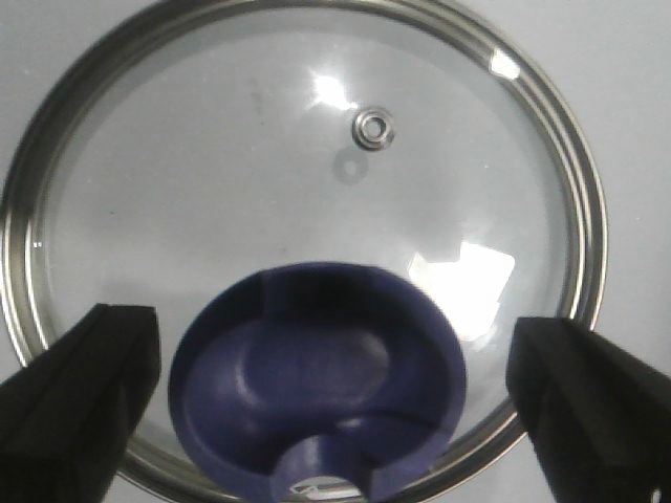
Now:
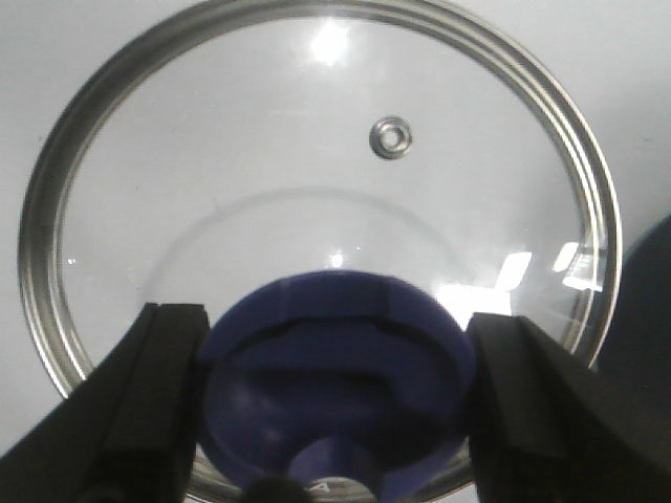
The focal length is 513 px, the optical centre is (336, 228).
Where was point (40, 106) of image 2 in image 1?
out of view
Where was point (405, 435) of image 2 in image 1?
moved
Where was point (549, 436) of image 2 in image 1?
on the gripper
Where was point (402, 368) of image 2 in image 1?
moved
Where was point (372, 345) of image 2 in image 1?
moved
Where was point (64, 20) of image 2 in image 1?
out of view
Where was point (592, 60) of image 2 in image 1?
out of view
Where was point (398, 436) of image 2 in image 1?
moved
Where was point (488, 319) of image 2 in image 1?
on the gripper
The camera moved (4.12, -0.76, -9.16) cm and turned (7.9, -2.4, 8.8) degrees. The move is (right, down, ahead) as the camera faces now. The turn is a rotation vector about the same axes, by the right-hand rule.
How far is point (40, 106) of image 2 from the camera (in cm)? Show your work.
Same point in image 1: out of view, so can't triangulate
Depth by eye: about 22.6 cm
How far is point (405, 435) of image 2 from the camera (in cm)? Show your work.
Same point in image 1: it moved, so can't triangulate
Depth by eye: about 9.8 cm
